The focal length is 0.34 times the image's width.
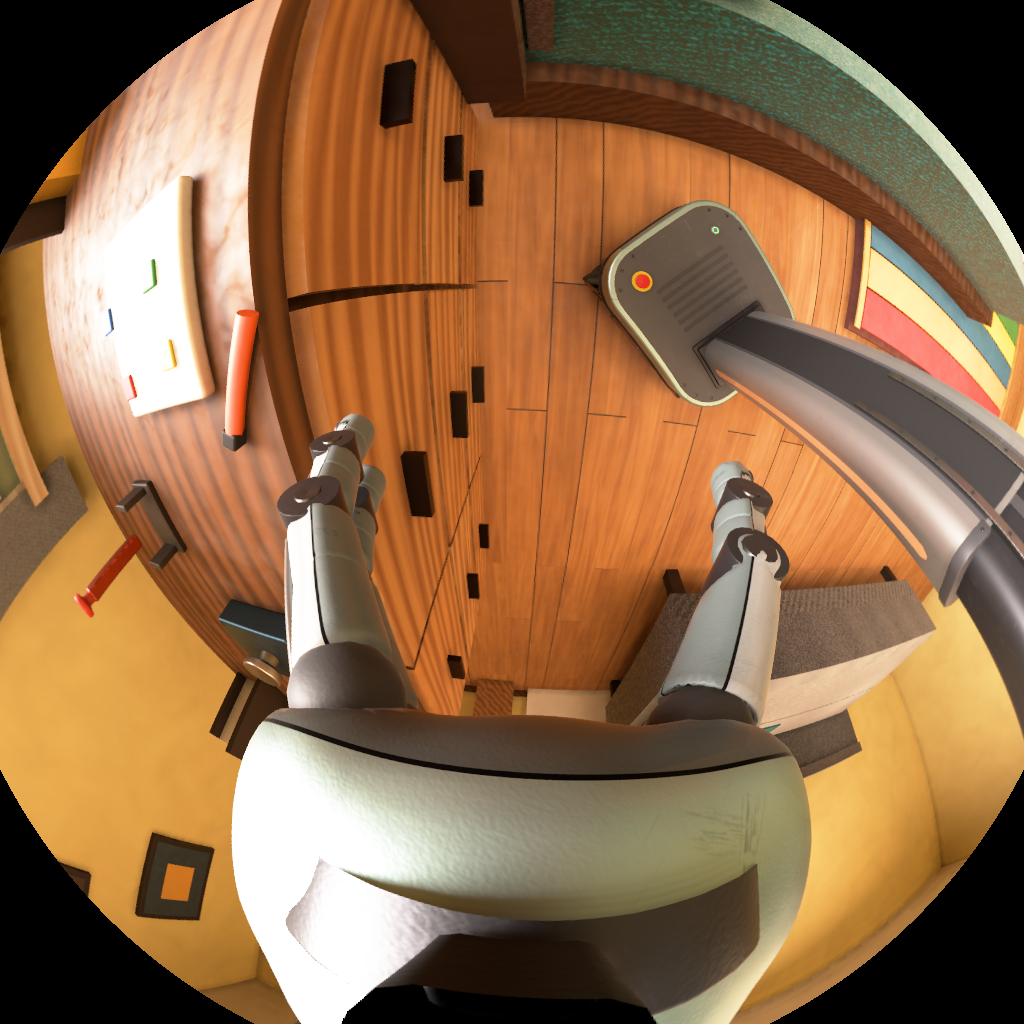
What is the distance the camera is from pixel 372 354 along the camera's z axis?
0.32 meters

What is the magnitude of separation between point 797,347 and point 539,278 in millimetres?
697

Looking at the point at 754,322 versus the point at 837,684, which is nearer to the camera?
the point at 754,322

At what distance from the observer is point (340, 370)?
0.27 metres

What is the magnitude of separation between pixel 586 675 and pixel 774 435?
1809mm

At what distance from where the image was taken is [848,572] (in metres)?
1.39

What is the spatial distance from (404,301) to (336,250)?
172 millimetres

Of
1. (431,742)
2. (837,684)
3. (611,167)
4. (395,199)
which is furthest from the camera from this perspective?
(837,684)

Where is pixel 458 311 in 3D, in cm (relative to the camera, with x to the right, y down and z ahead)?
(-11.5, -42.9, 64.9)

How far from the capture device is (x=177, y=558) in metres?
0.37

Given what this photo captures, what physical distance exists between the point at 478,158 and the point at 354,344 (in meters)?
0.88

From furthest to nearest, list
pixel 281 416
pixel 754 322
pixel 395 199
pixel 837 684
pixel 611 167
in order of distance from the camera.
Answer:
pixel 837 684 > pixel 611 167 > pixel 754 322 > pixel 395 199 > pixel 281 416

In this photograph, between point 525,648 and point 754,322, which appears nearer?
point 754,322

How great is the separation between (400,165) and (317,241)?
22.6 centimetres

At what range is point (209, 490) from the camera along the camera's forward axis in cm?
27.1

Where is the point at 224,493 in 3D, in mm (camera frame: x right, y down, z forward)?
(-299, -19, 272)

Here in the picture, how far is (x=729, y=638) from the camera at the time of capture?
54 mm

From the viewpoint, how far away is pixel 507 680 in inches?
86.53

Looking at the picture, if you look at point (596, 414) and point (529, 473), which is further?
point (529, 473)

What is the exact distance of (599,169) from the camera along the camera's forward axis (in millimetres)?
592

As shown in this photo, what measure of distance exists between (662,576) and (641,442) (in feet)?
2.29

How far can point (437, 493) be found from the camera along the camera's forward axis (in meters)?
0.63

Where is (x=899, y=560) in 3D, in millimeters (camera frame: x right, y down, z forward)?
(2731, 342, 1297)
